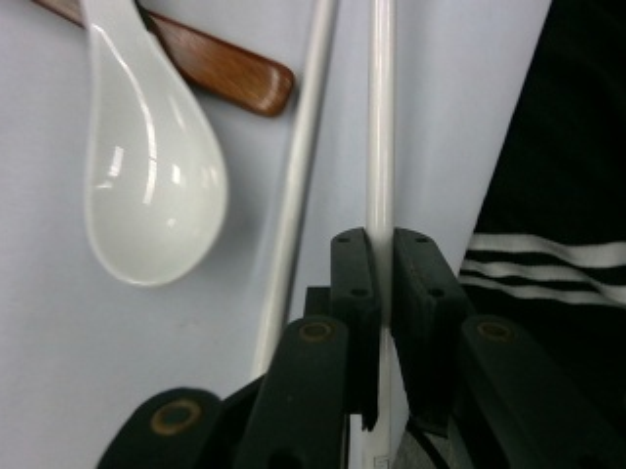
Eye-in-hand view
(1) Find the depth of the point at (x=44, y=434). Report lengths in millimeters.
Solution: 143 mm
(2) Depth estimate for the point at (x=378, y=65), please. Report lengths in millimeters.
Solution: 94 mm
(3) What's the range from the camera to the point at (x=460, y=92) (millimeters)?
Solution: 123 mm
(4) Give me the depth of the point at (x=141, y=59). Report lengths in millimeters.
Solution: 118 mm
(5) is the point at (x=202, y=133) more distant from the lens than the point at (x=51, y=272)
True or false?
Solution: false
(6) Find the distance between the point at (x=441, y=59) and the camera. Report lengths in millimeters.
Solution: 123 mm
